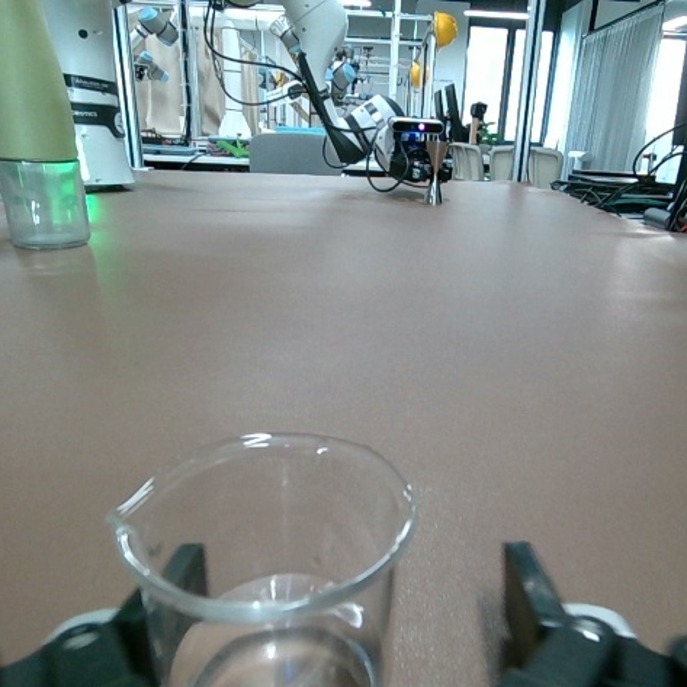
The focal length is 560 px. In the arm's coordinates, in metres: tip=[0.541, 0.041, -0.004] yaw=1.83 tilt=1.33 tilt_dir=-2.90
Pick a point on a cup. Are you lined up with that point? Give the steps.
Cup: at (299, 519)
Going straight down, the gripper lands at: (354, 570)
Error right in the image: about -0.018 m
Error up in the image: about 0.013 m
Image right, in the arm's axes = (cos(yaw), sin(yaw)) = (cos(1.83), sin(1.83)) = (-0.256, 0.967)
Image up, in the arm's axes = (-sin(yaw), cos(yaw)) = (-0.967, -0.256)
Move = error right * image right + error up * image up = -0.018 * (-0.256, 0.967) + 0.013 * (-0.967, -0.256) = (-0.008, -0.021) m
Target = tip + move = (0.541, 0.041) + (-0.008, -0.021) = (0.533, 0.020) m
Distance to move = sqrt((-0.008)^2 + (-0.021)^2) = 0.022 m
Lined up (within 0.02 m)? 0.022 >= 0.02, so no
